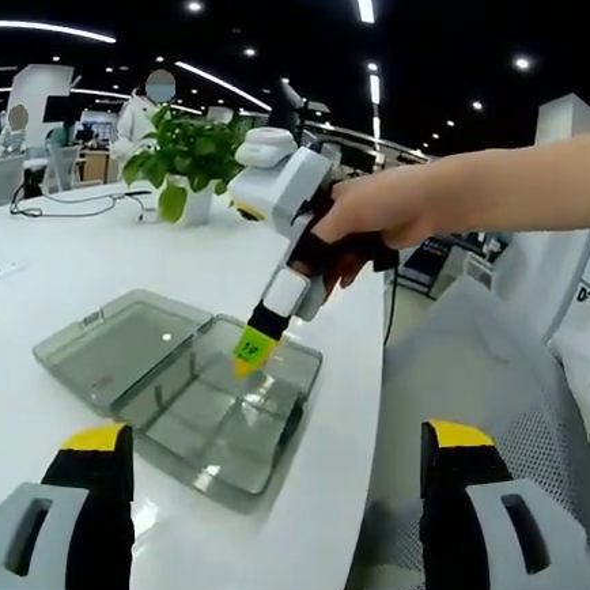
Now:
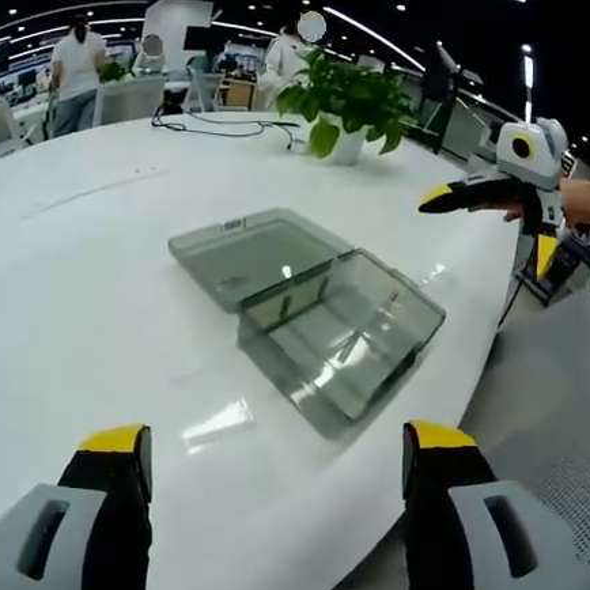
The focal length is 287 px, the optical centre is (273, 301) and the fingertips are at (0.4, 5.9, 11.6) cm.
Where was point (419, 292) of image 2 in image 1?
[289, 341]
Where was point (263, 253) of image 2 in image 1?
[126, 342]
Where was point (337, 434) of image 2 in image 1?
[252, 507]
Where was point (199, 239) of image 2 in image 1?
[62, 342]
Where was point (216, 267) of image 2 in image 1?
[84, 368]
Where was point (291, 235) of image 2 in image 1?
[150, 316]
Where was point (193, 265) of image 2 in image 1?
[62, 372]
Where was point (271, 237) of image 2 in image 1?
[131, 322]
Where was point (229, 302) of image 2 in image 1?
[102, 405]
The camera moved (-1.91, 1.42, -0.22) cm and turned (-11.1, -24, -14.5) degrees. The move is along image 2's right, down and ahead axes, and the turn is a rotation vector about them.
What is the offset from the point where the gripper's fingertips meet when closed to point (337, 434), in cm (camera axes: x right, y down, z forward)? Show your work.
Match in image 1: (252, 507)
Lens distortion: too large to triangulate
Estimated depth ~ 19.3 cm
Right of the camera ~ 4.7 cm
Down from the camera ~ 9.9 cm
From the fingertips = (right, down, depth) - fingertips = (4.7, 9.9, 19.3) - (0.4, 5.9, 11.6) = (4.3, 4.0, 7.7) cm
Between the fingers? no
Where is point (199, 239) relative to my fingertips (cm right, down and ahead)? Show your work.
Match in image 1: (62, 342)
Lens distortion: too large to triangulate
Estimated depth ~ 28.6 cm
Right of the camera ~ -7.7 cm
Down from the camera ~ -6.4 cm
From the fingertips = (right, down, depth) - fingertips = (-7.7, -6.4, 28.6) - (0.4, 5.9, 11.6) = (-8.1, -12.3, 17.0) cm
Between the fingers? no
